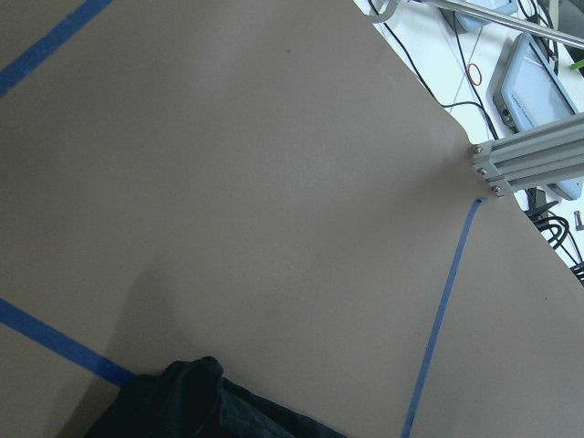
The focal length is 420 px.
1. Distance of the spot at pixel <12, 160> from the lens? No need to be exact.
0.24 m.
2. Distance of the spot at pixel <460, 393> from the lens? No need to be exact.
0.43 m.
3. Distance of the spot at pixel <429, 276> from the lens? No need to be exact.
0.43 m.
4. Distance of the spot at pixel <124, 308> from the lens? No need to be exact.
0.26 m.
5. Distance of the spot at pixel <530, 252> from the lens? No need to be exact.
0.55 m.
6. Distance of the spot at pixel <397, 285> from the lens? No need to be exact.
0.40 m.
